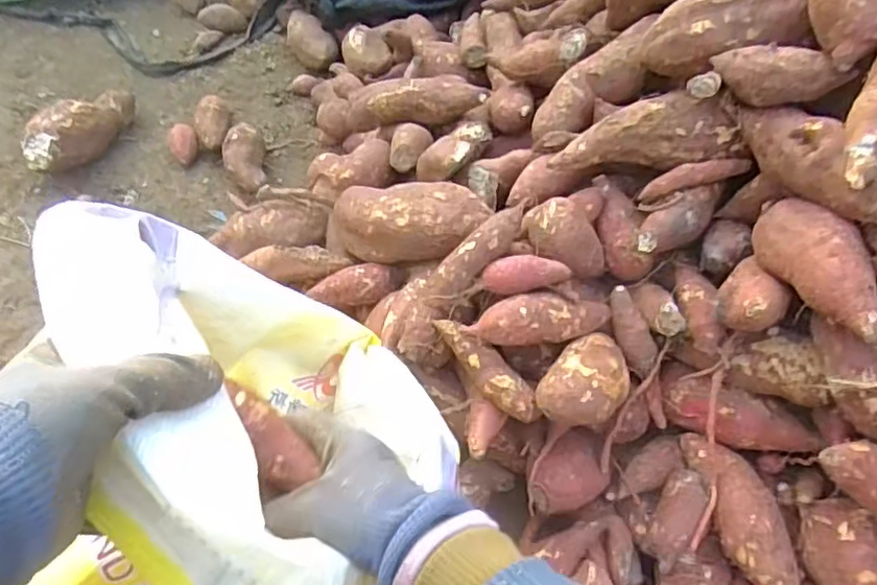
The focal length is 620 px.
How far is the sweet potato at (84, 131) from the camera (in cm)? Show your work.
Opposite edges: (20, 142), (132, 122)
Actual size ≈ 18.4 cm
Size in the image = sqrt((132 - 20)^2 + (142 - 122)^2) = 114 px
Distance = focal length * actual size / size in the image = 620 * 18.4 / 114 = 100.1 cm
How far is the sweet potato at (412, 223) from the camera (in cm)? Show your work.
Opposite edges: (334, 224), (492, 213)
Actual size ≈ 17.5 cm
Size in the image = sqrt((492 - 334)^2 + (224 - 213)^2) = 158 px
Distance = focal length * actual size / size in the image = 620 * 17.5 / 158 = 68.7 cm
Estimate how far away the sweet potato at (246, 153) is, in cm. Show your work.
Opposite edges: (244, 122), (245, 192)
Actual size ≈ 10.9 cm
Size in the image = sqrt((245 - 244)^2 + (192 - 122)^2) = 70 px
Distance = focal length * actual size / size in the image = 620 * 10.9 / 70 = 96.5 cm
